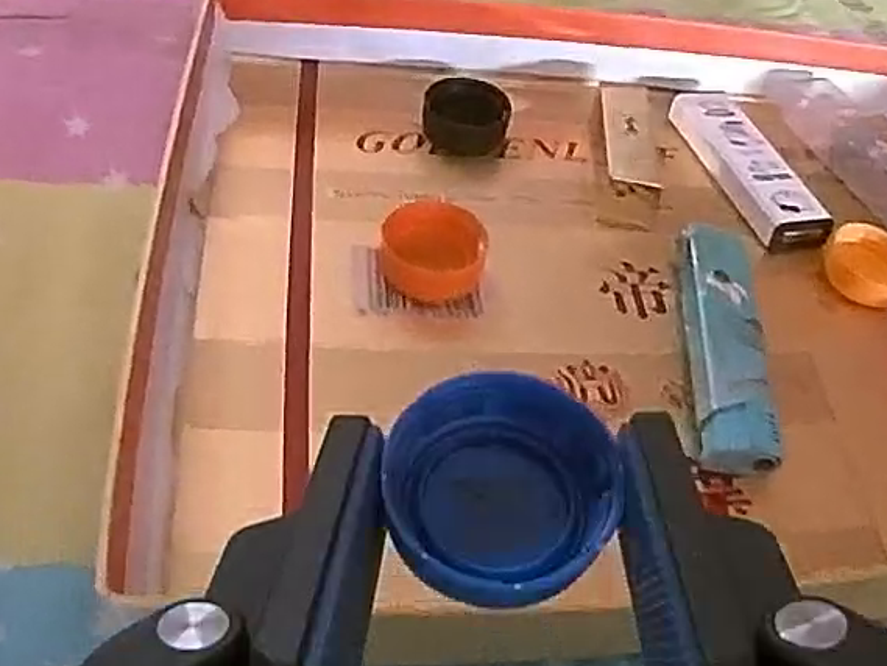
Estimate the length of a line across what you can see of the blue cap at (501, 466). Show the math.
Physical size ≈ 3.0 cm
Opposite edges: (501, 371), (501, 609)
Size in the image = 609 - 371 = 238 px
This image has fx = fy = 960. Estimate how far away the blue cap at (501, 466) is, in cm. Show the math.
Distance from the camera = focal length * physical size / size in the image = 960 * 3.0 / 238 = 12.1 cm
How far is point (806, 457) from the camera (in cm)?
24.5
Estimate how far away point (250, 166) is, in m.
0.298
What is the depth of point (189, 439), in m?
0.217
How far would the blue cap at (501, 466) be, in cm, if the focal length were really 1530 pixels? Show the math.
Distance from the camera = focal length * physical size / size in the image = 1530 * 3.0 / 238 = 19.3 cm
